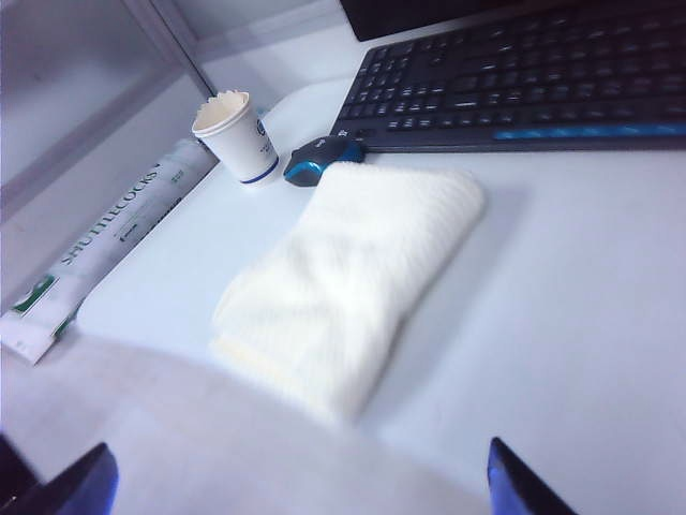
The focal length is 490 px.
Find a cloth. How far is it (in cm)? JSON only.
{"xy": [308, 319], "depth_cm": 33.0}
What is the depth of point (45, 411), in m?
0.556
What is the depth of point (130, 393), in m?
0.510
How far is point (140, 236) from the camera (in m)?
0.732
